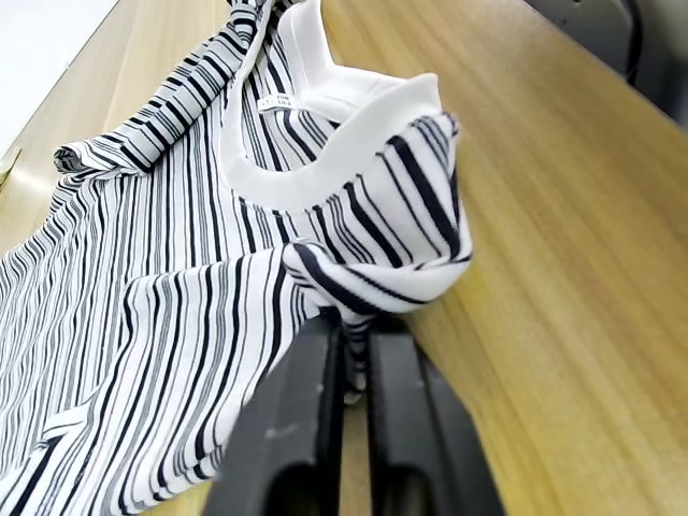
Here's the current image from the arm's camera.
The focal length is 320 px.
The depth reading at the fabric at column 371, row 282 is 81 millimetres.
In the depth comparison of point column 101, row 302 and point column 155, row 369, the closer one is point column 155, row 369.
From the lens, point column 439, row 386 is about 64 millimetres away.
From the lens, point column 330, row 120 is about 135 millimetres away.
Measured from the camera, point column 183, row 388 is 133 millimetres away.
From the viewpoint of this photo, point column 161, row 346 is 150 millimetres away.
